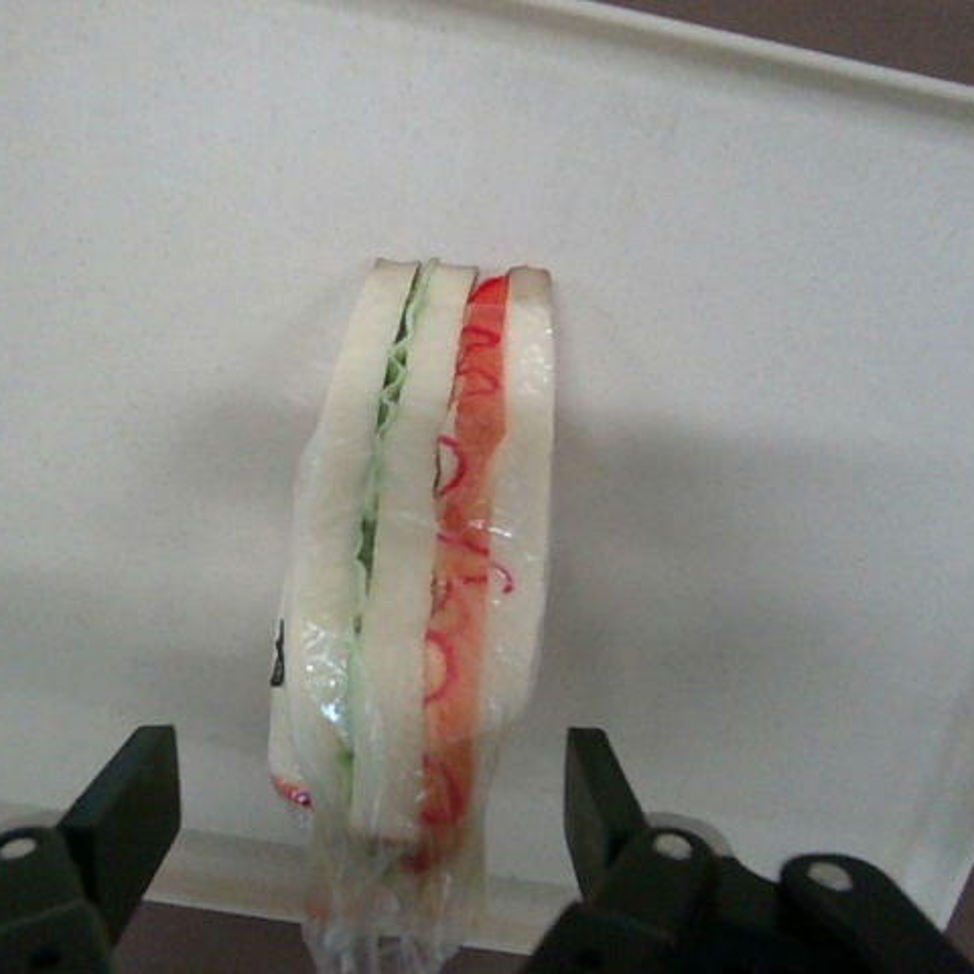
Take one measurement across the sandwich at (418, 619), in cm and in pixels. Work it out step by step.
True size ≈ 5.4 cm
Edges: (278, 607), (543, 630)
Apparent size = √((543 - 278)² + (630 - 607)²) = 266 px
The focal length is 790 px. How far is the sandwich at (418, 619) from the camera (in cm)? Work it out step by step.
Distance from the camera = focal length × true size / apparent size = 790 × 5.4 / 266 = 16.0 cm
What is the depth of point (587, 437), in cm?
21.7
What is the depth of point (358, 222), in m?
0.202
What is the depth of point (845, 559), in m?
0.227
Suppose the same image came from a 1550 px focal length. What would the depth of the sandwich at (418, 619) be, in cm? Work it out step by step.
Distance from the camera = focal length × true size / apparent size = 1550 × 5.4 / 266 = 31.5 cm
